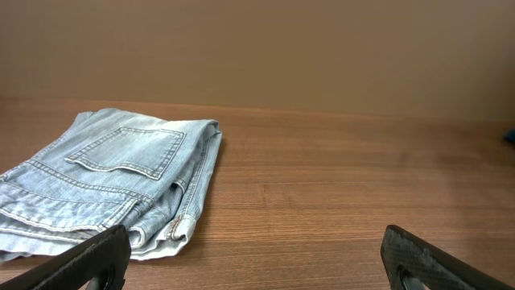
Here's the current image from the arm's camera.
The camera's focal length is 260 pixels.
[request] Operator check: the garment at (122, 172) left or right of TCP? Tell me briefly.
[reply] The garment at (122, 172)? left.
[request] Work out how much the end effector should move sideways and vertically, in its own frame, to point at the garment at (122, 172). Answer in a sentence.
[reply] It's 17.4 cm to the left and 10.6 cm down in the gripper's frame.
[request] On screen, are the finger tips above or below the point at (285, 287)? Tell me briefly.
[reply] The finger tips appear above the point at (285, 287) in the photo.
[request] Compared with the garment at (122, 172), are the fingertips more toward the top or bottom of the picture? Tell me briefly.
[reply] The fingertips are closer to the bottom edge than the garment at (122, 172).
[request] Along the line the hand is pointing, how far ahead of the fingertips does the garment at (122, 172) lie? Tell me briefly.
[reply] About 21.3 cm.
